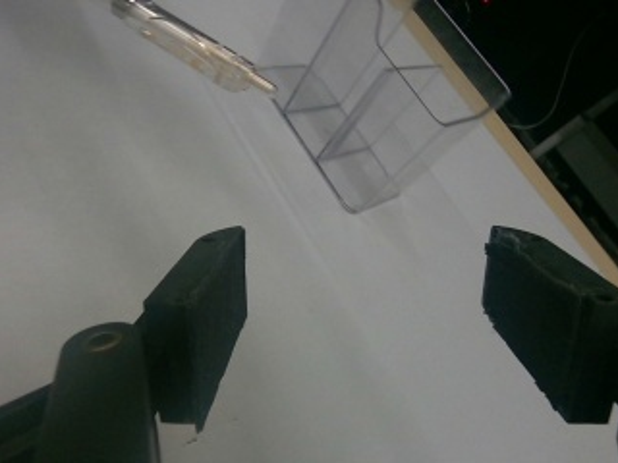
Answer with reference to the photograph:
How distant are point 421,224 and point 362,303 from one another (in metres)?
0.089

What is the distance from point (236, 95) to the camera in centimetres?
27.4

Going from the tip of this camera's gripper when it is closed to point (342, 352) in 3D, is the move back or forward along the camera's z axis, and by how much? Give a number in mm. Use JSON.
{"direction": "forward", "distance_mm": 102}

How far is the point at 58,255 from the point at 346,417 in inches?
5.70

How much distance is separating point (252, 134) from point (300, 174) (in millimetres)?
39

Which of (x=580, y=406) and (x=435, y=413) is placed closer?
(x=580, y=406)

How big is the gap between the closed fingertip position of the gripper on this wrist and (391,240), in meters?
0.163

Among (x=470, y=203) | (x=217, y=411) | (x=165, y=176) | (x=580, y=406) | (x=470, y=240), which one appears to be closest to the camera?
(x=580, y=406)

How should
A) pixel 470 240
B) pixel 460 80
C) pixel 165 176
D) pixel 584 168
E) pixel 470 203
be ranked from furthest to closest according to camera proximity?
pixel 584 168
pixel 470 203
pixel 470 240
pixel 460 80
pixel 165 176

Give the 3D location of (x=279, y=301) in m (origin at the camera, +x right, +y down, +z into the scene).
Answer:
(-0.015, 0.035, 0.212)

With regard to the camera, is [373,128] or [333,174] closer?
[373,128]

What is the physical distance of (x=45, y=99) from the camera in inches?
8.22

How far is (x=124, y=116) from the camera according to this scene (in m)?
0.225

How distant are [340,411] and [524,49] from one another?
1672mm

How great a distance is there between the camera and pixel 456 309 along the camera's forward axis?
266mm

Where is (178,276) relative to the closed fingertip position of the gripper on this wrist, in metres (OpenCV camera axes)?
(-0.037, 0.002, -0.037)

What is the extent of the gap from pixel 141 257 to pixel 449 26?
20.9cm

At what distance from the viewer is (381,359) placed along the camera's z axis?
222 millimetres

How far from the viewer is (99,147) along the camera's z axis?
8.24 inches

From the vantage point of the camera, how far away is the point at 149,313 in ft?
0.219

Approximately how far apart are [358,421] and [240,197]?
0.130 meters

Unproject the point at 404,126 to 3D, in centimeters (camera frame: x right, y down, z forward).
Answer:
(4.9, -5.4, 21.2)

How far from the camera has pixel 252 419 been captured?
0.177 m

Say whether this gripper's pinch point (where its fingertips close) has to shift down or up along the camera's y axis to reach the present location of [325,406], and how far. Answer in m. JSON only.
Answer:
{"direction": "down", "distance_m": 0.075}

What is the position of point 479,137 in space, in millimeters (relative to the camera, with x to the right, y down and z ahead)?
(167, -91, 401)

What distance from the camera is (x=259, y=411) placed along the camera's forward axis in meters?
0.180

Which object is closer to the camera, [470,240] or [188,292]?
[188,292]
